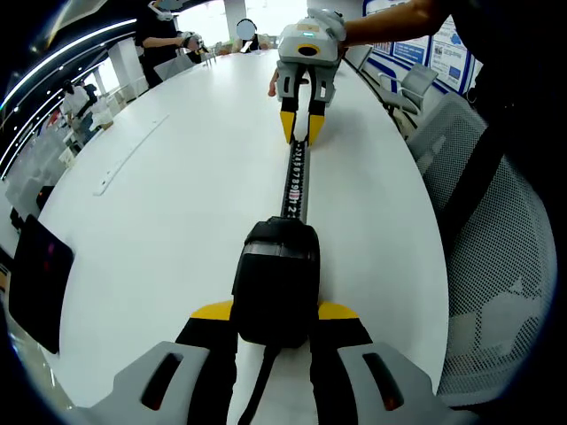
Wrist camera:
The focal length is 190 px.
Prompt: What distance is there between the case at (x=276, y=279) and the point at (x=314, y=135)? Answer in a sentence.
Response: I'd say 22.5 cm.

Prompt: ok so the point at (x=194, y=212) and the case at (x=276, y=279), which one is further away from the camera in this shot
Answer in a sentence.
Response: The farther one is the point at (x=194, y=212).

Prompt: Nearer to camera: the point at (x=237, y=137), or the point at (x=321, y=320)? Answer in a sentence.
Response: The nearer one is the point at (x=321, y=320).

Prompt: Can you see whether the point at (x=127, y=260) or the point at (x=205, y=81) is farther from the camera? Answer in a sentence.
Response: The point at (x=205, y=81), it's more distant.

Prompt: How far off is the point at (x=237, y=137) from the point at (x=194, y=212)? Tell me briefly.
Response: Estimated: 15.8 cm.

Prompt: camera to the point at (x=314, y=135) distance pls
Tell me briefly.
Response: Maybe 24.8 cm.

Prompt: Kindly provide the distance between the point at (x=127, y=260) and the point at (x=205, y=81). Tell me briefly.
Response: Approximately 75.1 cm.

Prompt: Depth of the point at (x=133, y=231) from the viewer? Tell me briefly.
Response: Estimated at 20.1 cm.

